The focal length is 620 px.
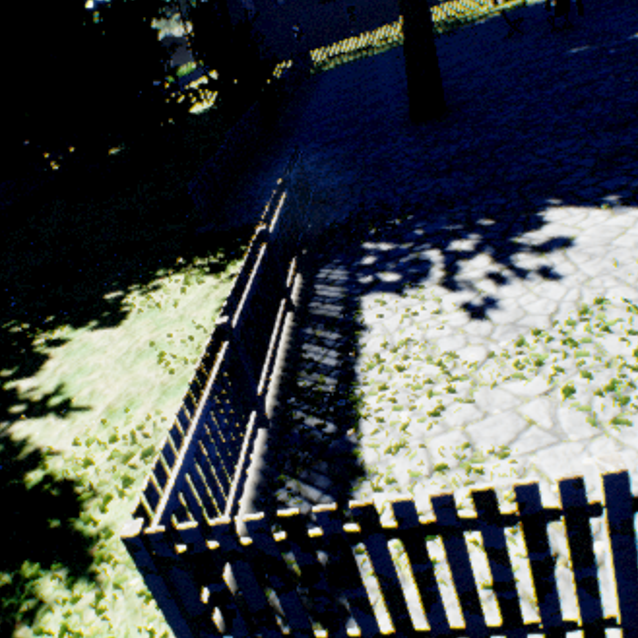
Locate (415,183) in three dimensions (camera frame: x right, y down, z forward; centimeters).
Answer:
(180, -259, 1202)

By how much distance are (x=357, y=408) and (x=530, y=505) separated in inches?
123

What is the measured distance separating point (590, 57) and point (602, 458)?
17.2 meters

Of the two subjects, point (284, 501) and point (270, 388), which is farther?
point (270, 388)

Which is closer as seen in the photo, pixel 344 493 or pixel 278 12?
pixel 344 493

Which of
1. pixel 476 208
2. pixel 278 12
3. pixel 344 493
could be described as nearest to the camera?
pixel 344 493

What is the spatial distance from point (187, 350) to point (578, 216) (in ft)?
18.3

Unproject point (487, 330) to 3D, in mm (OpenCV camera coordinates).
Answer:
(1746, 117, 6770)

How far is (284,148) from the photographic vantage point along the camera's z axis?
19.1 meters

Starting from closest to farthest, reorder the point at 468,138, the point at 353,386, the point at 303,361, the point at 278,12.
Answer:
the point at 353,386, the point at 303,361, the point at 468,138, the point at 278,12

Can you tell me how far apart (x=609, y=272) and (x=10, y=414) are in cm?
770

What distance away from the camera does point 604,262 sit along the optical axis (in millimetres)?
7366

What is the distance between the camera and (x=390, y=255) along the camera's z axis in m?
9.31

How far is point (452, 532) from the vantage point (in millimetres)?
3225

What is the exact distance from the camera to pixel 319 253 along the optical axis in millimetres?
10214

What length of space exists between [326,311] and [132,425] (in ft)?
9.46

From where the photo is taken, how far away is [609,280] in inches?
276

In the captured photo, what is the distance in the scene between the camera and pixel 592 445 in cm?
496

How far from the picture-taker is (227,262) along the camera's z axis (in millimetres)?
11173

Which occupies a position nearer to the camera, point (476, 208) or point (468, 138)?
point (476, 208)

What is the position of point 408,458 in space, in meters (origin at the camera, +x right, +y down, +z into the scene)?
(0.73, 1.17, 5.35)

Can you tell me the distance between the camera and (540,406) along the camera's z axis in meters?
5.50

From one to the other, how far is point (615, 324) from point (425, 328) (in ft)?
6.10
